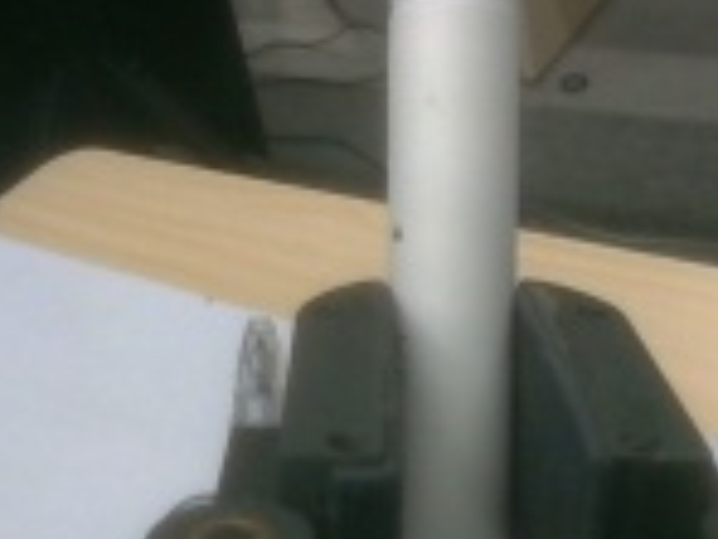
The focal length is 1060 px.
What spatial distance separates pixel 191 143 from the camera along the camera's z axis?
1470 mm

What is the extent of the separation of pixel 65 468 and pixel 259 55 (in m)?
1.83

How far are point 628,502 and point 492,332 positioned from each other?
0.02 metres

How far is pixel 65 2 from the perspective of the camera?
1.29m

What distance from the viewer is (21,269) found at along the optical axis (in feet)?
1.50

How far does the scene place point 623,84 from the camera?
1787 mm

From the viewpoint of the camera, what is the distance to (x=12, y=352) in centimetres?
41.1

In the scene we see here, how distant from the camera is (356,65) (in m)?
2.00

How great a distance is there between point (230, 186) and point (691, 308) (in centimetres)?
23.2

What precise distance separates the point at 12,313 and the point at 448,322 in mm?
373

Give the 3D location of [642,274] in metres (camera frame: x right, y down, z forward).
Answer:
(0.108, 0.002, 0.402)

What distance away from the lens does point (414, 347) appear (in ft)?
0.30

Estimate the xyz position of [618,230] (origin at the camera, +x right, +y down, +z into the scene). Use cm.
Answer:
(36.8, -5.4, 149.8)

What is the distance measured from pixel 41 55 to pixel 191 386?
1.00 meters

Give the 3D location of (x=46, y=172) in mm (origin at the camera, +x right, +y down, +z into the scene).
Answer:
(-167, -51, 564)

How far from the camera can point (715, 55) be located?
5.914ft

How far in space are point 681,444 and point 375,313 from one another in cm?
2.9

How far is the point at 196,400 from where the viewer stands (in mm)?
368
